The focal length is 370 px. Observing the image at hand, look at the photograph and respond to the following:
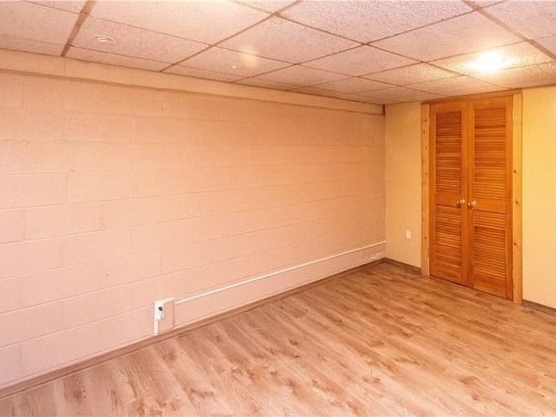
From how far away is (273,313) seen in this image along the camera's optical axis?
3.85 meters

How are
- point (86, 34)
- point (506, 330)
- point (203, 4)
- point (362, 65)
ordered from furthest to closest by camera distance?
point (506, 330)
point (362, 65)
point (86, 34)
point (203, 4)

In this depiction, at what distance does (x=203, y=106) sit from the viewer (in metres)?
3.44

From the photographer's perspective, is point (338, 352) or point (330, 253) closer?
point (338, 352)

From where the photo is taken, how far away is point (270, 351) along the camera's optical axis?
10.3 feet

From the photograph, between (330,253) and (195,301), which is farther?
(330,253)

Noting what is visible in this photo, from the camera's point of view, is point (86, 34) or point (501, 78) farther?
point (501, 78)

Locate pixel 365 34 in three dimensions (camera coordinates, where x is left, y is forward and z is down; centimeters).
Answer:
(-51, 217, -101)

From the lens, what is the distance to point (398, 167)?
17.0 feet

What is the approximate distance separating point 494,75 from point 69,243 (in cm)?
374

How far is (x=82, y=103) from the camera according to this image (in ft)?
9.20

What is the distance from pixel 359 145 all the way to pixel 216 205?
2.34m

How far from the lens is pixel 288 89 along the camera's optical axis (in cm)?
396

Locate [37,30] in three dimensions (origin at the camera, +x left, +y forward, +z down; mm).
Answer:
(1344, 2121, -994)

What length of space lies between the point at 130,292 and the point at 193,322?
69 centimetres

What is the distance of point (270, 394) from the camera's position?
8.43ft

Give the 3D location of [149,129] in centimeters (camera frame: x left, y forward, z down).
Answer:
(107, 313, -66)

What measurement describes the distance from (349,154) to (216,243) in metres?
2.25

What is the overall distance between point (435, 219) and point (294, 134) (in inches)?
84.5

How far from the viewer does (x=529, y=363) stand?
2.87 metres

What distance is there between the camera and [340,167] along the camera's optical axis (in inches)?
189

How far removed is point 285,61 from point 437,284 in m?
3.34

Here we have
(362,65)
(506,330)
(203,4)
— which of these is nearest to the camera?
(203,4)
